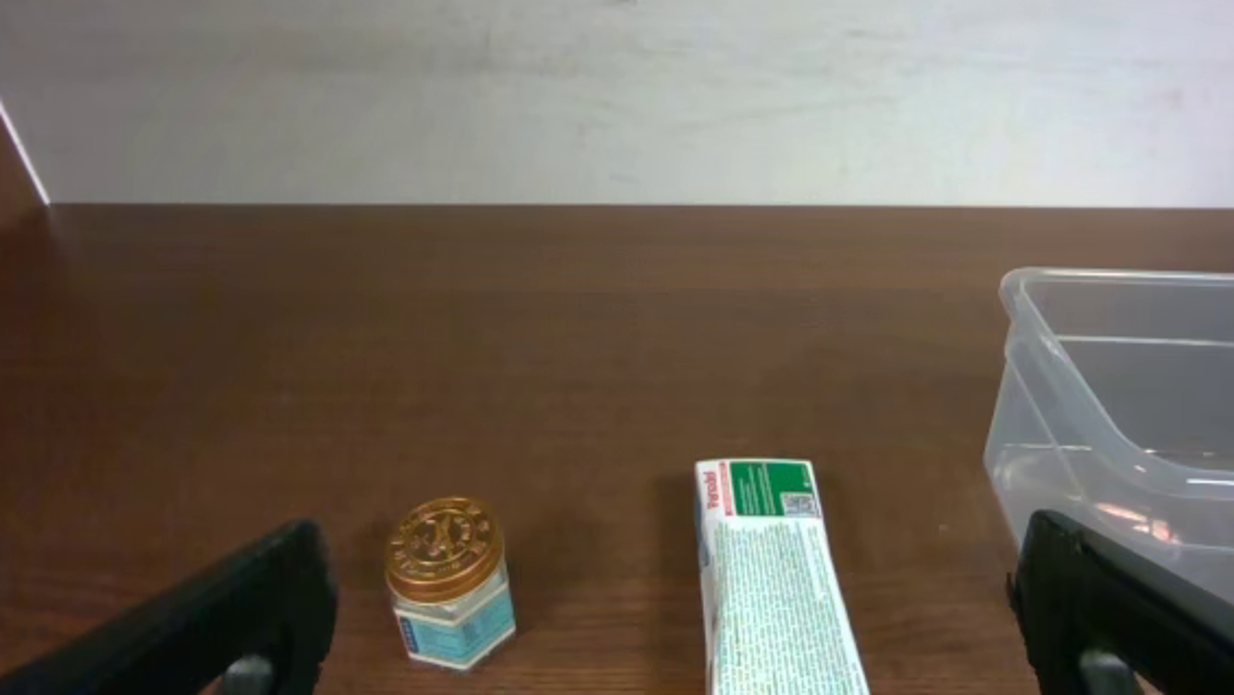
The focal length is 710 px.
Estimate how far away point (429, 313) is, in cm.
47.5
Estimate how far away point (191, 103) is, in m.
0.593
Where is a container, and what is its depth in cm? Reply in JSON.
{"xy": [1187, 429], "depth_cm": 34.4}
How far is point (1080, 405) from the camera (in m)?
0.257
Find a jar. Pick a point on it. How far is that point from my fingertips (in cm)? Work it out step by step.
Where the fingertips would meet: pixel (673, 554), depth ≈ 9.5 cm
Jar: pixel (448, 578), depth ≈ 23.7 cm
Forward = object depth − fingertip depth = 23.7 − 9.5 = 14.2 cm
Right of the fingertips ≈ -7.7 cm
Down from the fingertips ≈ 5.8 cm
Total distance = √(forward² + right² + down²) = √(14.2² + (-7.7)² + 5.8²) = 17.2 cm
